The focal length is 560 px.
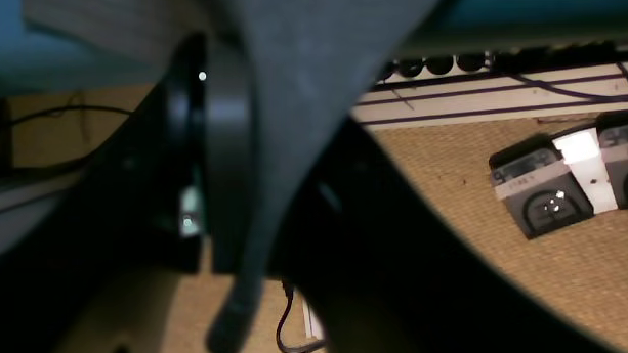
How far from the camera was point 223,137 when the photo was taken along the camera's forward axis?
8.4 centimetres

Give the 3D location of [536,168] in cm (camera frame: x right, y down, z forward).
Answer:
(29.2, -1.5, 79.5)

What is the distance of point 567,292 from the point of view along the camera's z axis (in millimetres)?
856

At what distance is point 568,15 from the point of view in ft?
0.44

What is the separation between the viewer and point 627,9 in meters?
0.13

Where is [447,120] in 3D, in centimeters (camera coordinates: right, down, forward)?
(18.0, -8.0, 79.9)

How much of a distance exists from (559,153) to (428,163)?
0.589 feet

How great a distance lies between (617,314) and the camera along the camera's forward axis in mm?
839

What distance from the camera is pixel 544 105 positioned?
0.76 m

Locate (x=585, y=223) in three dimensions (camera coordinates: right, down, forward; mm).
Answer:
(362, 59, 825)

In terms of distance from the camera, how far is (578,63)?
2.407 ft

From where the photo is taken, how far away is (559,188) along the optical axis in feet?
2.61

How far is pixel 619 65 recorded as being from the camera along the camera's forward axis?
716 mm

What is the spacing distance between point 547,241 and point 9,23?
799mm
